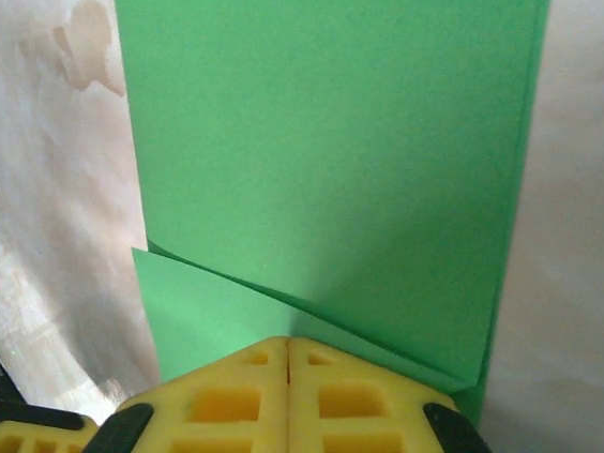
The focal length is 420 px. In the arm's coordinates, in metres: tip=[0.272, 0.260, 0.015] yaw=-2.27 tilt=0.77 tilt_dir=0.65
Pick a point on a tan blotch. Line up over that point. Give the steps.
Tan blotch: at (87, 41)
Spot straight below the gripper: (298, 352)
Error right in the image ≈ -0.084 m
Error up in the image ≈ 0.070 m
Image right, in the arm's axes = (cos(yaw), sin(yaw)) = (cos(-2.27), sin(-2.27)) = (-0.644, -0.765)
Image up, in the arm's axes = (-sin(yaw), cos(yaw)) = (0.765, -0.644)
Move = error right · image right + error up · image up = -0.084 · (-0.644, -0.765) + 0.070 · (0.765, -0.644) = (0.108, 0.019) m
New position = tip + move = (0.272, 0.260) + (0.108, 0.019) = (0.380, 0.279) m
Length of the move = √(0.108² + 0.019²) = 0.110 m
Lined up already (within 0.02 m)? 0.110 ≥ 0.02, so no
